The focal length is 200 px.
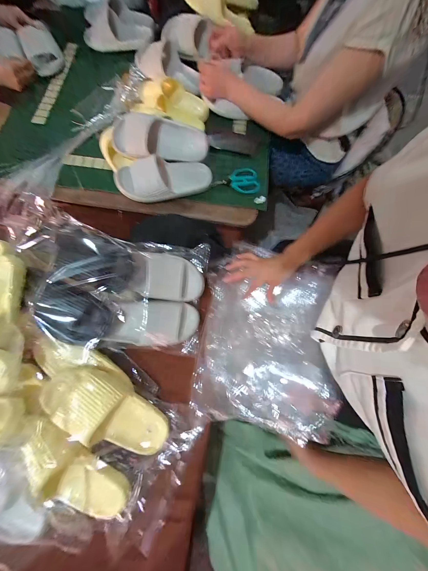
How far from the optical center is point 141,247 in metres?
0.483

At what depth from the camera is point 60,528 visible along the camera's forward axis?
351 millimetres

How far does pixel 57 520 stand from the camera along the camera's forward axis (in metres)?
0.349

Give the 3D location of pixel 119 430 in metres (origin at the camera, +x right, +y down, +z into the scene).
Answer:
(-0.195, 0.300, 0.411)

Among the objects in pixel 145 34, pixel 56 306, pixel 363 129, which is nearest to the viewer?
pixel 56 306

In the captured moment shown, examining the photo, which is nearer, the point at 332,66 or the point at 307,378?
the point at 307,378

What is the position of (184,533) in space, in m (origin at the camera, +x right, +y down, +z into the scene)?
(-0.062, 0.517, 0.415)

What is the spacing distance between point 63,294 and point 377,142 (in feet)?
3.535

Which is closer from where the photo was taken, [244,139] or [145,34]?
[244,139]

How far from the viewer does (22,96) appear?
2.375 ft

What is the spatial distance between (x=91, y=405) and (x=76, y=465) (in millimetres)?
110

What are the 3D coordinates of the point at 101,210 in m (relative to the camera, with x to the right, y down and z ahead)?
(-0.335, -0.222, 0.593)

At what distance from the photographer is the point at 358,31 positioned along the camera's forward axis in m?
0.440

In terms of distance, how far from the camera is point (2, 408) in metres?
0.371

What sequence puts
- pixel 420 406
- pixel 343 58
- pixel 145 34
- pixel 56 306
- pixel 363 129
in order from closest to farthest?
pixel 420 406, pixel 56 306, pixel 343 58, pixel 363 129, pixel 145 34

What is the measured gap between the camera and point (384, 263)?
0.220 meters

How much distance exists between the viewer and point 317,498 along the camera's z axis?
61.7 cm

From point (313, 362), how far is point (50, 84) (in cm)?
126.9

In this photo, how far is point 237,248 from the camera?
1.851 feet

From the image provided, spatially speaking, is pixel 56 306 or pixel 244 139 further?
pixel 244 139

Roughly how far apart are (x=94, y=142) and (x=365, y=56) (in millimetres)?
734

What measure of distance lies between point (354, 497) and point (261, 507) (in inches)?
17.08

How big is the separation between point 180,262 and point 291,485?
0.781 m
